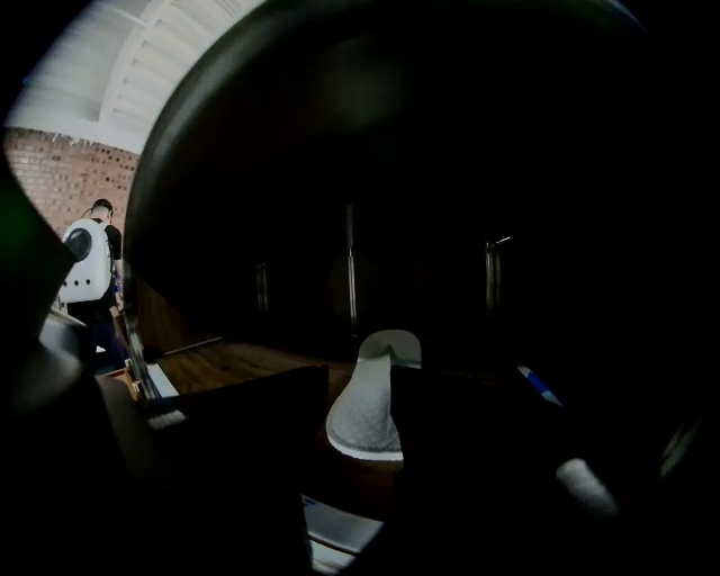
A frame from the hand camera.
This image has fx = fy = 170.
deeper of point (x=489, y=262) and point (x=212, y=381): point (x=489, y=262)
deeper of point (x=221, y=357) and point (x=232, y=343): point (x=232, y=343)
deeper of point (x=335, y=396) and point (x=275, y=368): point (x=275, y=368)
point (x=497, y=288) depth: 337 mm
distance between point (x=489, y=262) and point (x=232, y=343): 692 mm
